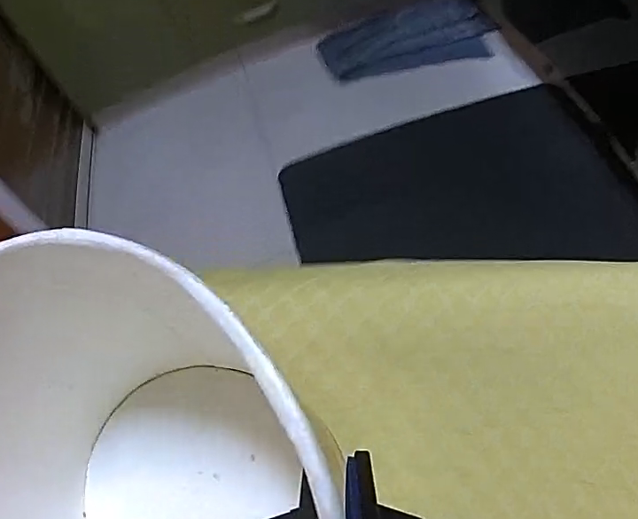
Q1. How long would a straight line from the point at x=3, y=290 to the paper noodle cup at x=49, y=468 be? I need it in cm.
A1. 7 cm.

Q2. what is distance between the point at x=404, y=6 and the tabletop at x=554, y=424
I need it in cm.
A2. 167 cm.

Q3. Pick the nearer of the tabletop at x=554, y=424 and the paper noodle cup at x=49, y=468.
A3. The paper noodle cup.

Q4. In this image, is the point at x=404, y=6 over 260 cm away from the camera? True or false?
A4. False.

Q5. What is the distance between the camera and the point at x=70, y=253? I need it in cm.
A5. 11 cm.

Q6. Tell me how far into the scene the point at x=571, y=320 sits, measured from the camera. I need it in cm.
A6. 22 cm.

Q7. Distance of the point at x=134, y=475 relative to the point at x=465, y=119? I need it in cm.
A7. 130 cm.

